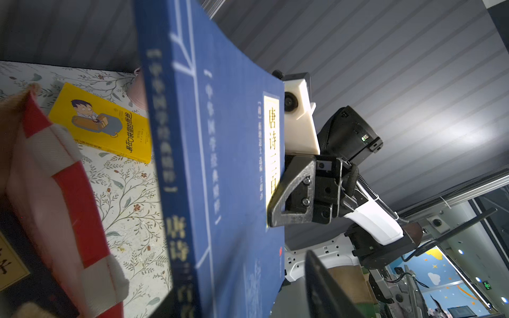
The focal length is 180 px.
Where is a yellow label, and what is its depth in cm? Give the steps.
Position in the image: (271, 103)
Opposite edges: (271, 97), (273, 193)
Apparent size = √((273 - 271)² + (193 - 97)²) = 96 px
Actual size ≈ 6.5 cm
Depth = focal length · actual size / apparent size = 180 · 6.5 / 96 = 12.2 cm
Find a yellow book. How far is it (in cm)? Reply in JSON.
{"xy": [103, 126], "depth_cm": 45.0}
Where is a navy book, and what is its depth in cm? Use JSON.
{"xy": [216, 108], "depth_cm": 6.2}
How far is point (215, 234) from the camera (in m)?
0.06
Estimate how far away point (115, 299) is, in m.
0.15
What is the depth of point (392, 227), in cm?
35.5
